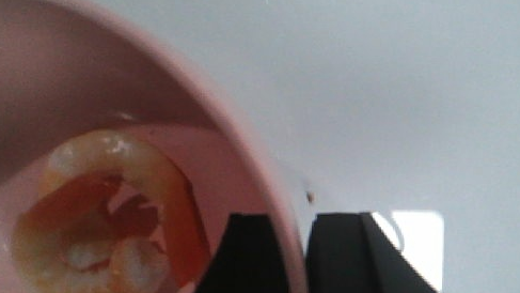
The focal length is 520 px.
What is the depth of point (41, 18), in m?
0.13
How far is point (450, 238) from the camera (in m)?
0.20
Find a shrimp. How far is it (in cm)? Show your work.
Position in the image: (92, 262)
Edges: (21, 272), (187, 178)
Apparent size = sqrt((187 - 21)^2 + (272 - 178)^2) = 191 px
Physical size ≈ 5.6 cm
Distance from the camera = focal length * physical size / apparent size = 520 * 5.6 / 191 = 15.2 cm
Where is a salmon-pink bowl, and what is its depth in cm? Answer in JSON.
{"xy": [51, 70], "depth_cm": 14.6}
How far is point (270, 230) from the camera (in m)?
0.10
